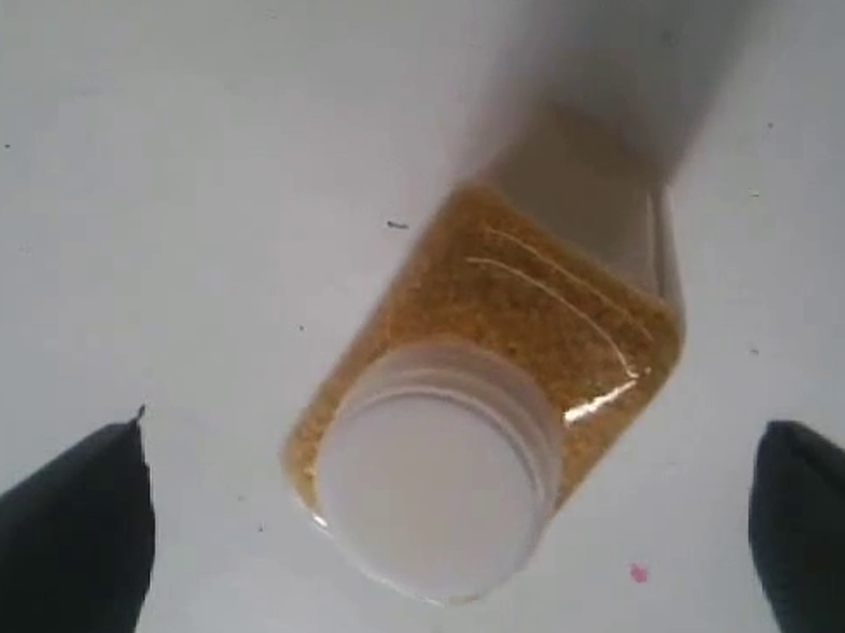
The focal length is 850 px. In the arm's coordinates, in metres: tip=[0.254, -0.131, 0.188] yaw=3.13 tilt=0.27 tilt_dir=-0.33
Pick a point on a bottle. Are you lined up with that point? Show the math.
Bottle: at (523, 335)
Where the gripper would land: (484, 421)
Error right in the picture ≈ 0.003 m
Error up in the picture ≈ 0.008 m
Picture right, in the arm's axes = (cos(yaw), sin(yaw)) = (cos(3.13), sin(3.13)) = (-1.000, 0.012)
Picture up, in the arm's axes = (-sin(yaw), cos(yaw)) = (-0.012, -1.000)
Move = error right · picture right + error up · picture up = 0.003 · (-1.000, 0.012) + 0.008 · (-0.012, -1.000) = (-0.003, -0.008) m
New position = tip + move = (0.254, -0.131) + (-0.003, -0.008) = (0.251, -0.139) m
Length of the move = √((-0.003)² + (-0.008)²) = 0.009 m
Lined up (within 0.02 m)? 0.009 < 0.02, so yes
